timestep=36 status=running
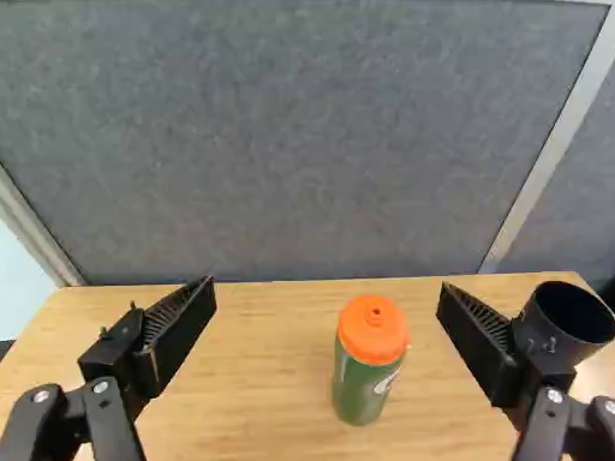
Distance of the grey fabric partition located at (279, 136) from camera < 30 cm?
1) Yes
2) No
2) No
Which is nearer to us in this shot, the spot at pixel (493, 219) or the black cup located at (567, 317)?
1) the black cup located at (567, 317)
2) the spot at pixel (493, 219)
1) the black cup located at (567, 317)
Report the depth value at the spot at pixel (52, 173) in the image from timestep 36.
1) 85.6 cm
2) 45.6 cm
2) 45.6 cm
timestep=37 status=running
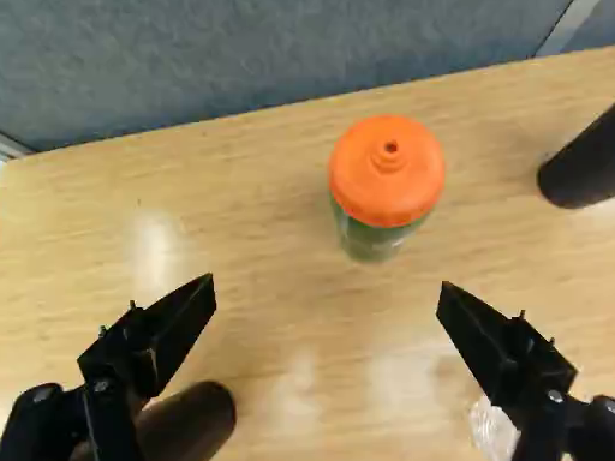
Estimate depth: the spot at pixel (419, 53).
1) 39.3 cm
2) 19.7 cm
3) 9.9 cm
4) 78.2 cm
1) 39.3 cm
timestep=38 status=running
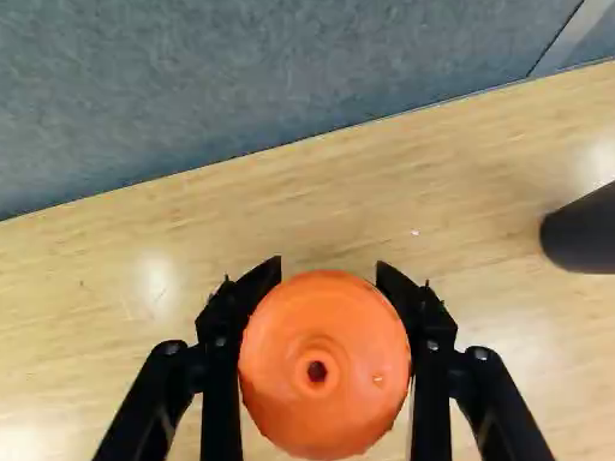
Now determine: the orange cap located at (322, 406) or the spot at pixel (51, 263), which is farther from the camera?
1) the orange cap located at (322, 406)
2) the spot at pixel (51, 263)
2) the spot at pixel (51, 263)
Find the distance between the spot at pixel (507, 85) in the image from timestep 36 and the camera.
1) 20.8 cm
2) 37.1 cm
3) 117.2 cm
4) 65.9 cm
2) 37.1 cm
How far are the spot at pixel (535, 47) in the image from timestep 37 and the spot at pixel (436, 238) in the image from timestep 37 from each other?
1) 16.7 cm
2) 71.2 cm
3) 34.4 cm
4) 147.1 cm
3) 34.4 cm
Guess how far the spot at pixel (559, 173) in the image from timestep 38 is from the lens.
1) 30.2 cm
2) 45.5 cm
1) 30.2 cm
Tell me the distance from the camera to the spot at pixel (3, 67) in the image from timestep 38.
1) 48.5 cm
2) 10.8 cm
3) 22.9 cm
3) 22.9 cm
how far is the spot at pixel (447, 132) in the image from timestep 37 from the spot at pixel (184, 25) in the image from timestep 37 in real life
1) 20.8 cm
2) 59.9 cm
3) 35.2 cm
3) 35.2 cm
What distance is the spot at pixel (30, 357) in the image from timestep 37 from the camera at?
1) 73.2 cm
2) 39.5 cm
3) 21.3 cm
2) 39.5 cm
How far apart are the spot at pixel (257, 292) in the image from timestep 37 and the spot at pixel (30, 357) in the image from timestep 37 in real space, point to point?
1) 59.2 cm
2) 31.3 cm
2) 31.3 cm
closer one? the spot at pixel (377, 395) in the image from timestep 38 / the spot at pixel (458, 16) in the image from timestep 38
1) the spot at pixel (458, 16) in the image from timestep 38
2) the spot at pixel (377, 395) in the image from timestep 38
2) the spot at pixel (377, 395) in the image from timestep 38
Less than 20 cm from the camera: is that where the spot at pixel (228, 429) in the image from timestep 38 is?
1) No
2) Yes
2) Yes
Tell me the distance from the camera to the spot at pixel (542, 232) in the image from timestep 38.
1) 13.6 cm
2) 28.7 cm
2) 28.7 cm
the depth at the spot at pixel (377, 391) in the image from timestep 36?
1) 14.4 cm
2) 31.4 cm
2) 31.4 cm
